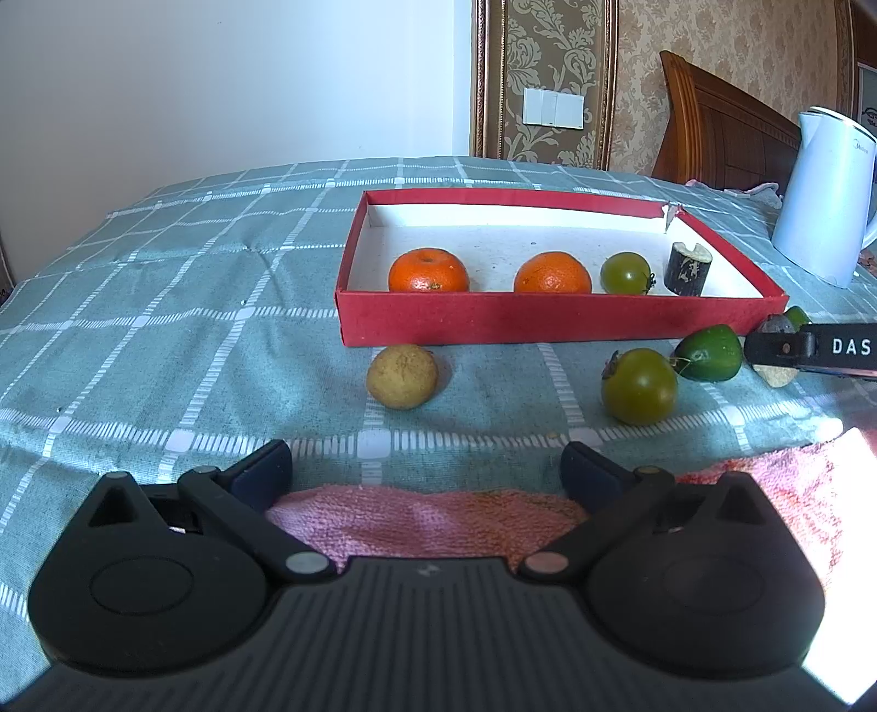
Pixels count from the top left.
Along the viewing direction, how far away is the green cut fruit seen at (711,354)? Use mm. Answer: 178 millimeters
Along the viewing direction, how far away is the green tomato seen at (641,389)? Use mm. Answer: 154 millimeters
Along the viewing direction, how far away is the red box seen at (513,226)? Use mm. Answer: 354 millimeters
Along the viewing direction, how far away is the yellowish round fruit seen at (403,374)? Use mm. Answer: 166 millimeters
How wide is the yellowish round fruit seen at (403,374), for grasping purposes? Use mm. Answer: 30 millimeters
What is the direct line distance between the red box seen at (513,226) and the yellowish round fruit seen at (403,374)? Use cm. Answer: 24.0 centimeters
